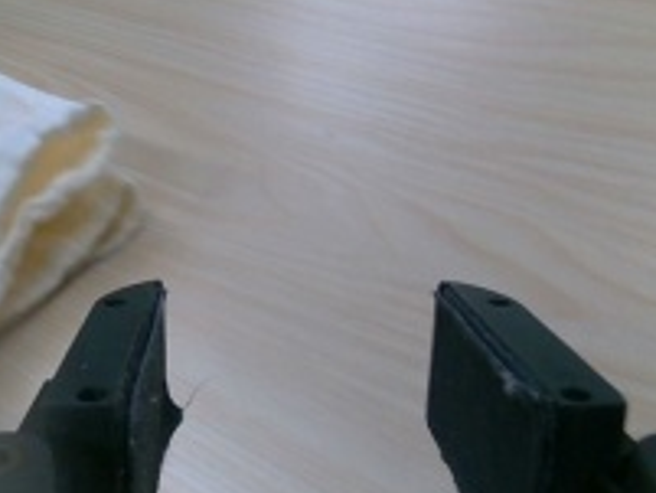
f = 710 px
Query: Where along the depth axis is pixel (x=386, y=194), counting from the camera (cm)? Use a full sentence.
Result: In this image, the depth of pixel (x=386, y=194) is roughly 24.8 cm.
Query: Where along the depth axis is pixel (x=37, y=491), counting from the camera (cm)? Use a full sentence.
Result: In this image, the depth of pixel (x=37, y=491) is roughly 5.8 cm.
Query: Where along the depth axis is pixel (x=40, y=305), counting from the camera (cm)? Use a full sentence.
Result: In this image, the depth of pixel (x=40, y=305) is roughly 22.8 cm.
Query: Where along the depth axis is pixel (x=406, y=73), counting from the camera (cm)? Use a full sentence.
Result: In this image, the depth of pixel (x=406, y=73) is roughly 29.5 cm.
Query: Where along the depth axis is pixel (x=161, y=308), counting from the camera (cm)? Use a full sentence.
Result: In this image, the depth of pixel (x=161, y=308) is roughly 9.6 cm.
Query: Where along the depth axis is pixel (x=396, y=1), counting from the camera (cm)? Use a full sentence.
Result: In this image, the depth of pixel (x=396, y=1) is roughly 33.4 cm.
